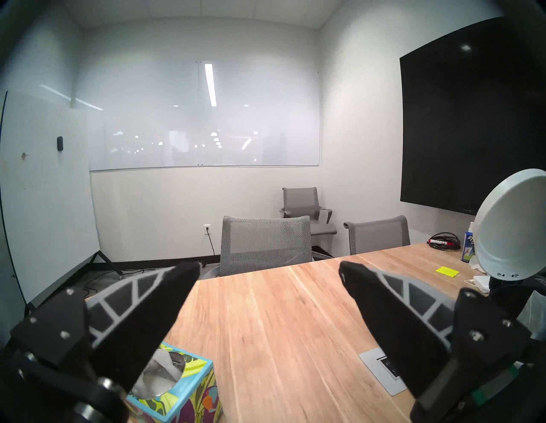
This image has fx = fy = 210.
the point at x=146, y=24 range from camera (meters) ... 1.9
sensor-to-point at x=334, y=241 distance (meters) ... 2.4
depth reading for the point at x=291, y=295 (meters) ... 0.7
